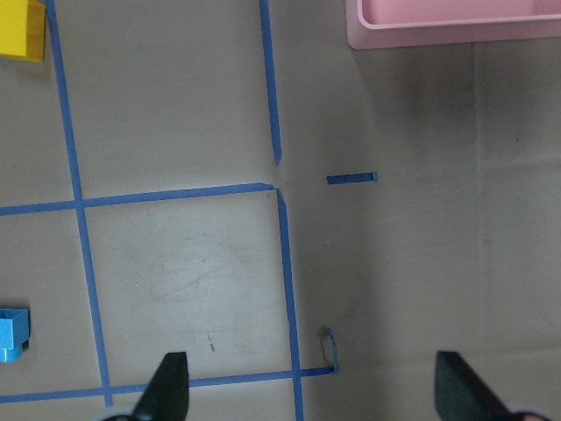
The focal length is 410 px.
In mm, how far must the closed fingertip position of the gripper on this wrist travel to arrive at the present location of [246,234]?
342

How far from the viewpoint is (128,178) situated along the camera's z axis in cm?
48.5

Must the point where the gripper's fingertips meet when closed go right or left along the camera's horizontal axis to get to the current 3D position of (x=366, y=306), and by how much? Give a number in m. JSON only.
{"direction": "right", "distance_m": 0.093}

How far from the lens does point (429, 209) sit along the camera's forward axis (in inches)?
19.45

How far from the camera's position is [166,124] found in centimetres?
47.8

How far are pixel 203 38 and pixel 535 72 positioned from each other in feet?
1.28

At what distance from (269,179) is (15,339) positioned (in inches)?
13.98

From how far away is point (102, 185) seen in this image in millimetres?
486

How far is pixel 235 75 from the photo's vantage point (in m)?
0.47

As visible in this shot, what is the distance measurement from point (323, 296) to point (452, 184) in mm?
208

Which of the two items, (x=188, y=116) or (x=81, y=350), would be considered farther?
(x=81, y=350)

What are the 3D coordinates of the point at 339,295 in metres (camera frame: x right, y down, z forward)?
(0.071, 0.103, 0.506)

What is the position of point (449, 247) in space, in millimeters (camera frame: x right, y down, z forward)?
(205, 44, 500)

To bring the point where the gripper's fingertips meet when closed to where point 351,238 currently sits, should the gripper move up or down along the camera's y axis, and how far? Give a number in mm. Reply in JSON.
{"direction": "up", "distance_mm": 26}

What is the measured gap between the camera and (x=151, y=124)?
0.48 m

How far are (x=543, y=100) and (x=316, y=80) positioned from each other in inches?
10.65

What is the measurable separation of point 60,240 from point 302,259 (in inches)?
11.63

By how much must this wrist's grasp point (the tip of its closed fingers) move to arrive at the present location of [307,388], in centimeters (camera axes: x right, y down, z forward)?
(1.9, 16.9, 36.1)

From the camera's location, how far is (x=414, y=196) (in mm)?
492

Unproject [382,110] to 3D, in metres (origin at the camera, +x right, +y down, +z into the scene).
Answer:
(0.118, -0.119, 0.479)

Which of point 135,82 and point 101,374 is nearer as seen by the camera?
point 135,82

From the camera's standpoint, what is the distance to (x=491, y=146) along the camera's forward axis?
0.49 m

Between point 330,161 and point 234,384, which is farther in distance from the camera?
point 234,384

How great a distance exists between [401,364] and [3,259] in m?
0.51

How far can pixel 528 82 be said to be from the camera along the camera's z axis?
47.7 cm
